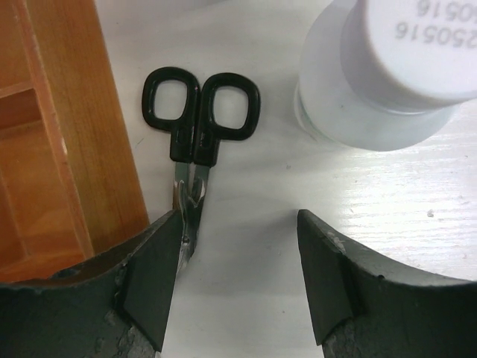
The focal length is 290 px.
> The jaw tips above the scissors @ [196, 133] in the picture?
no
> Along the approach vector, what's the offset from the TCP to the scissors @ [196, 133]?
3.4 cm
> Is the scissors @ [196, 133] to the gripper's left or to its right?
left
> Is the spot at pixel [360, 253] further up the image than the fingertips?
no
